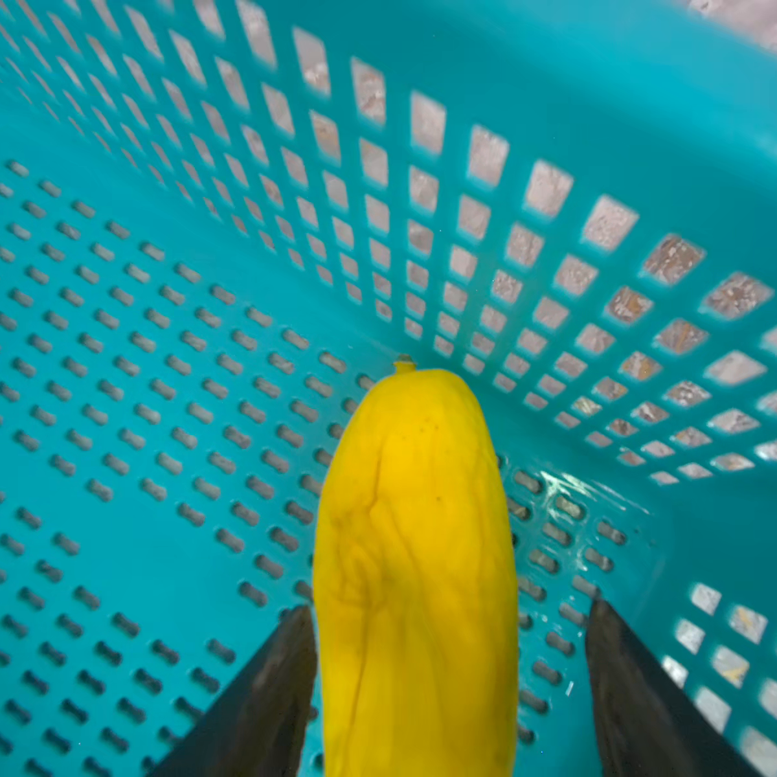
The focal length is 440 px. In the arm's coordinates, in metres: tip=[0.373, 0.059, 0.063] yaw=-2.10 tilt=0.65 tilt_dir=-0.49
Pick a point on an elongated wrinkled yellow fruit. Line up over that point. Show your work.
Elongated wrinkled yellow fruit: at (415, 575)
Going straight down, the gripper lands at: (442, 624)
Error right in the picture ≈ -0.006 m
Error up in the picture ≈ 0.009 m
Picture right, in the arm's axes = (cos(yaw), sin(yaw)) = (cos(-2.10), sin(-2.10)) = (-0.505, -0.863)
Picture up, in the arm's axes = (-sin(yaw), cos(yaw)) = (0.863, -0.505)
Move = error right × picture right + error up × picture up = -0.006 × (-0.505, -0.863) + 0.009 × (0.863, -0.505) = (0.011, 0.001) m
Goal = tip + move = (0.373, 0.059) + (0.011, 0.001) = (0.384, 0.060) m
Distance to move = √(0.011² + 0.001²) = 0.011 m
Lined up before the move (within 0.02 m)? 0.011 < 0.02, so yes
